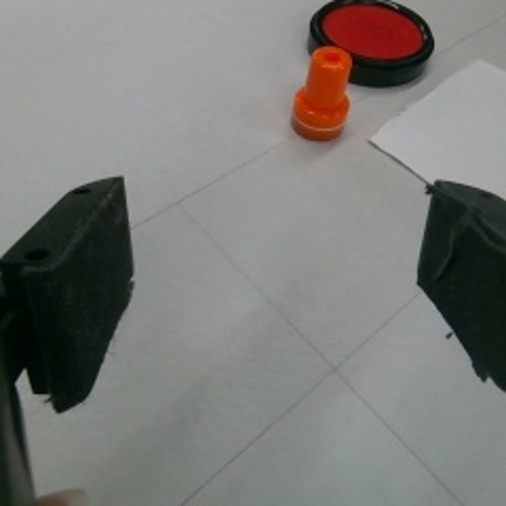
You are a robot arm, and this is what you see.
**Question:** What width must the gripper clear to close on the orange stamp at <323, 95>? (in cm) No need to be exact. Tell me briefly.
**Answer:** The real-world width of the orange stamp at <323, 95> is close to 2 cm.

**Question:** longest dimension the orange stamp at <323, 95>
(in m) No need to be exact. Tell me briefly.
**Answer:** Lengthwise, the orange stamp at <323, 95> comes in at around 0.04 m.

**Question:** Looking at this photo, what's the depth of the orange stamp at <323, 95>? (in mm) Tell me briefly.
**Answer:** The orange stamp at <323, 95> is at a depth of 201 mm.

